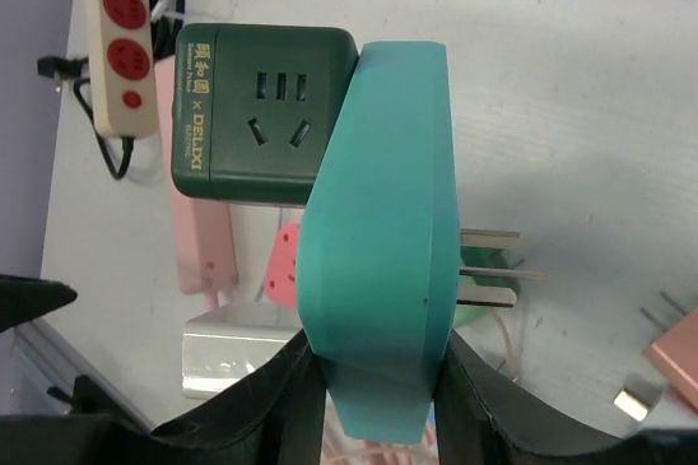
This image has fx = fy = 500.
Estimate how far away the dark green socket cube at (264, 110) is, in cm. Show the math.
Actual span ≈ 5.6 cm
Opposite edges: (260, 203), (268, 25)
Span in pixels = sqrt((268 - 260)^2 + (203 - 25)^2) = 178 px
Depth = focal length * actual span / span in pixels = 500 * 5.6 / 178 = 15.7 cm
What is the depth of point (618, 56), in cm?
26.1
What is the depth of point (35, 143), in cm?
64.0
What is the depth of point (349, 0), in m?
0.357
